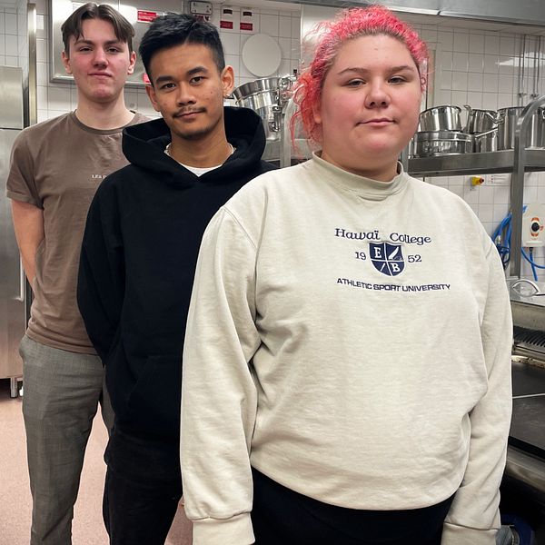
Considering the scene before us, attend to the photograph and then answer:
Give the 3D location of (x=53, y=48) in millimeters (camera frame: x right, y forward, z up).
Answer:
(-1456, 4461, 1486)

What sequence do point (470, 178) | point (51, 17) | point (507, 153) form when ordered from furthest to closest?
point (470, 178)
point (51, 17)
point (507, 153)

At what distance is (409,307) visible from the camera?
1.07 meters

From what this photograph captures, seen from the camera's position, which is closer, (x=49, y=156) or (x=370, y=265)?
(x=370, y=265)

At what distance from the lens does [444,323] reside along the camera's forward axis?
3.55 feet

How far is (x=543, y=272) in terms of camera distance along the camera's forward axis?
18.6 ft

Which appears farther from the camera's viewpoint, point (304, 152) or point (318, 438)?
point (304, 152)

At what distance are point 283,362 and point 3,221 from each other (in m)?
3.68

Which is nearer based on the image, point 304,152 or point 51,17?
point 304,152

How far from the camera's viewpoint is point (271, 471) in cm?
108

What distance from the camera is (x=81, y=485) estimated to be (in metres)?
3.13

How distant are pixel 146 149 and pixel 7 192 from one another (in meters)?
0.71

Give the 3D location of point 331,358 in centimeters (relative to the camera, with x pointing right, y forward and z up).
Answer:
(9, 103, -13)

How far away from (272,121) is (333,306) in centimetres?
188

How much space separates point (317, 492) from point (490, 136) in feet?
8.33

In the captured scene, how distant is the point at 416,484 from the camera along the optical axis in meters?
1.04

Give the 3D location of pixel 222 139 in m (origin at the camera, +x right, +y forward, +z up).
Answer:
(-0.11, 1.52, 0.30)

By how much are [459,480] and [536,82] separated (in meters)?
5.40

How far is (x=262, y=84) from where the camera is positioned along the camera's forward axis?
9.14ft

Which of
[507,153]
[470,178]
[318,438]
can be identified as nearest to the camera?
[318,438]

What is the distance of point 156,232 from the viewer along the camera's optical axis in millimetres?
1404

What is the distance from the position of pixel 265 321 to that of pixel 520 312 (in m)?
1.20

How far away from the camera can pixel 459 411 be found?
1080 mm
